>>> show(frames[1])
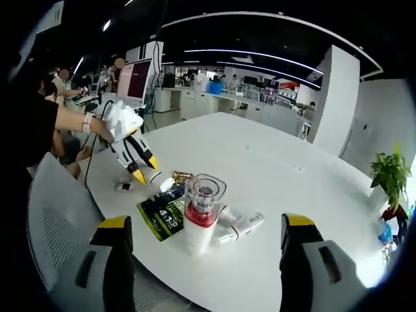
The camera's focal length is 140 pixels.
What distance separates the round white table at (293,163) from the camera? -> Close to 0.555 meters.
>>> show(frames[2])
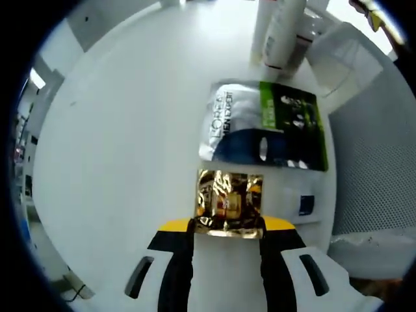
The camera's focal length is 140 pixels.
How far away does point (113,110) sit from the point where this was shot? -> Around 0.163 meters.
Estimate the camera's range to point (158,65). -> About 0.183 meters.
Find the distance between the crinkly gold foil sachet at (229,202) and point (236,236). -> 0.034 meters
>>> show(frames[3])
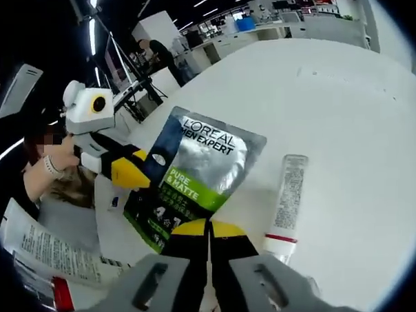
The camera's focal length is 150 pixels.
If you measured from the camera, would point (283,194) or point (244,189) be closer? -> Closer: point (283,194)
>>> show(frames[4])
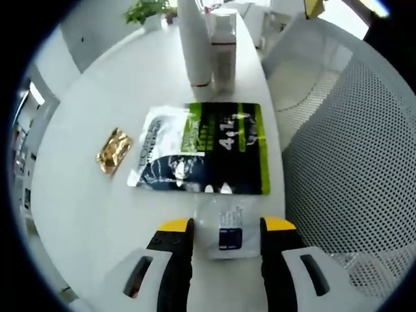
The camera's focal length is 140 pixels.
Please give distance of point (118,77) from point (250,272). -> roughly 0.484 meters
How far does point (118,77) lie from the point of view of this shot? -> 0.249 meters, roughly.
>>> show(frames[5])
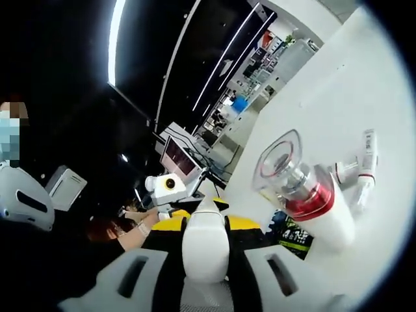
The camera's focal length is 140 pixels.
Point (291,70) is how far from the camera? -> 0.846 meters or so.
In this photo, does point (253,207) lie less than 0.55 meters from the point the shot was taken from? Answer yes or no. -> Yes.
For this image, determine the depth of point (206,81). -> Somewhere near 4.549 meters.
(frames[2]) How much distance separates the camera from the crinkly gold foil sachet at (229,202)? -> That's 0.126 meters.
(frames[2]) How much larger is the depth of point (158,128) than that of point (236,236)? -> Close to 0.034 meters.
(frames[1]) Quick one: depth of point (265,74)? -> Roughly 4.385 meters.
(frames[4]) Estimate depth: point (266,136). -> The depth is 0.154 meters.
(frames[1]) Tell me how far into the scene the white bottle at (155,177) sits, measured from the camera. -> The depth is 0.299 meters.
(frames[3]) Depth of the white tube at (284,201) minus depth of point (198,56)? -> -2.789 meters.
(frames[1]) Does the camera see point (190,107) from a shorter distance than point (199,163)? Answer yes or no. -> No.
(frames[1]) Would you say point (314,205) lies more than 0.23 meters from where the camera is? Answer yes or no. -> Yes.
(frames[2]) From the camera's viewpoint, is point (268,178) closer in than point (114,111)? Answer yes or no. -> Yes.
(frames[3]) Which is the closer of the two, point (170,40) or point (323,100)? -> Point (323,100) is nearer.
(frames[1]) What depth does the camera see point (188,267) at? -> Roughly 0.178 meters from the viewpoint.
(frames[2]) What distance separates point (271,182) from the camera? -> 0.134 meters.
